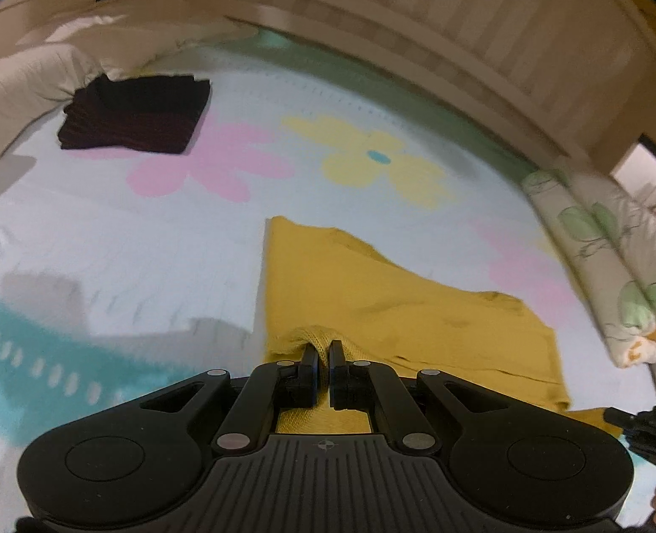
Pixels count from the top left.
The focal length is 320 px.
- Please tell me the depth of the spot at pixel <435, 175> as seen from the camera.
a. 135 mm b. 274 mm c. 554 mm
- c
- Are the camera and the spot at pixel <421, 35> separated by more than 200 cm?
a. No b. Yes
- a
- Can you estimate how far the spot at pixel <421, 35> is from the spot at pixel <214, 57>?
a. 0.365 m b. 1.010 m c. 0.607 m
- c
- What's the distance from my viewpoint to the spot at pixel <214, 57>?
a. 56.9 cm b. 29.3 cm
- a
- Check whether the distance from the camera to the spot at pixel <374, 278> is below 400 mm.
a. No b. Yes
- b
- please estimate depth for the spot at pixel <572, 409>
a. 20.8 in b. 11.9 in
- b
